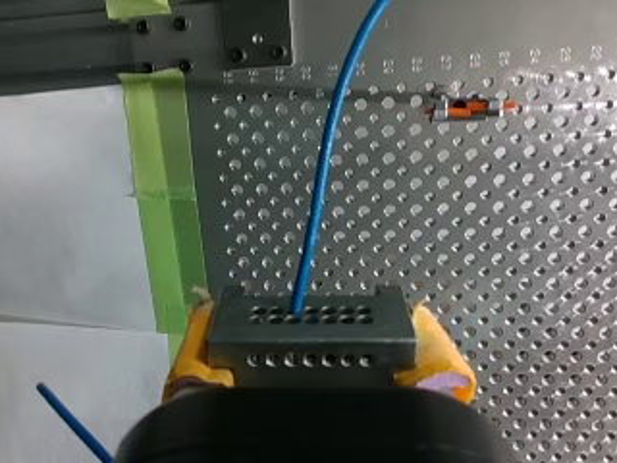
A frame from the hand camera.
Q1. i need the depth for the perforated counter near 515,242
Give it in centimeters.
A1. About 44.1 centimeters.

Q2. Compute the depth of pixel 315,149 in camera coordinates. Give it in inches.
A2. About 17.5 inches.

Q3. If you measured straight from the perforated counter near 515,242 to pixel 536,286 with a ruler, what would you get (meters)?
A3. About 0.039 meters.

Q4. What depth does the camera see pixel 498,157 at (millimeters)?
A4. About 430 millimeters.

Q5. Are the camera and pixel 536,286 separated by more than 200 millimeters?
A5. Yes.

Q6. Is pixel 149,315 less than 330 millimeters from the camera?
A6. No.

